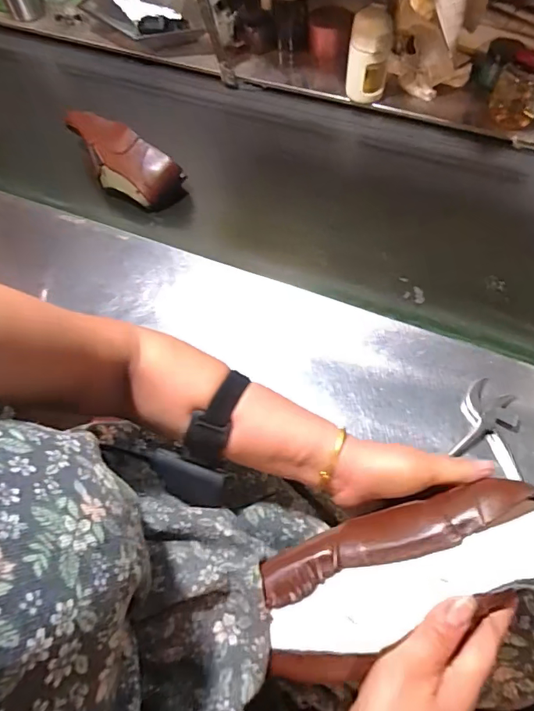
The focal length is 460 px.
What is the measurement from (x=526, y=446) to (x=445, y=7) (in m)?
0.586

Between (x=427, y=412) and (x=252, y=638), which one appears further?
(x=427, y=412)

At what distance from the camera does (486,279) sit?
658 mm

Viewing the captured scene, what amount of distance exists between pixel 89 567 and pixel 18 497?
1.90 inches

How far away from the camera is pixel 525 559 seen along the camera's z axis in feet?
1.118

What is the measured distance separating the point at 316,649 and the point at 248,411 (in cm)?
17.4

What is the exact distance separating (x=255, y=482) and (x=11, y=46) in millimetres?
1177

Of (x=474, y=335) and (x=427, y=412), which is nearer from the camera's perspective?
(x=427, y=412)

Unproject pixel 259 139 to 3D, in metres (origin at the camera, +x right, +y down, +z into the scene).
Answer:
(-0.015, -0.432, 0.872)

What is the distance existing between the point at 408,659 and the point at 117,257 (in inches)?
23.31

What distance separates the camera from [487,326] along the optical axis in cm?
63.3

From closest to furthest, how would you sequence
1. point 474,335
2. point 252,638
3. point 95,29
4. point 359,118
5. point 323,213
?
point 252,638 → point 474,335 → point 323,213 → point 359,118 → point 95,29

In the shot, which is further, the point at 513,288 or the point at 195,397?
the point at 513,288

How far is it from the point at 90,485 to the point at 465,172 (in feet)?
2.616

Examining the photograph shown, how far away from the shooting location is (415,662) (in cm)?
32.2

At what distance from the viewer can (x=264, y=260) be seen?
0.708 m

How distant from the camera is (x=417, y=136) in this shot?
828 mm

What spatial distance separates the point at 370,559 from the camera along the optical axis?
0.354 metres

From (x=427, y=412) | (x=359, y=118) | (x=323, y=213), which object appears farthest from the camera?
(x=359, y=118)

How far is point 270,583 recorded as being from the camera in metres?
0.365

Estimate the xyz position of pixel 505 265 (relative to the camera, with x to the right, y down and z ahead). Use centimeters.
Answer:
(36.6, -13.9, 66.8)

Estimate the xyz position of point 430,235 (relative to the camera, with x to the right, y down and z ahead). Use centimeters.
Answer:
(26.4, -19.6, 70.6)

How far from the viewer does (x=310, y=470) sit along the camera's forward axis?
40.0 cm
